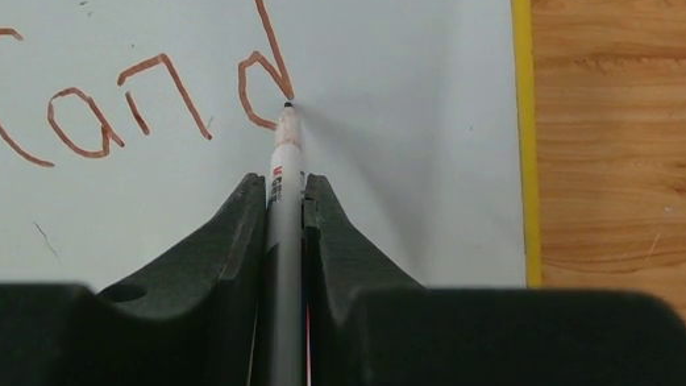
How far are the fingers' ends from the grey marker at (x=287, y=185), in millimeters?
14 mm

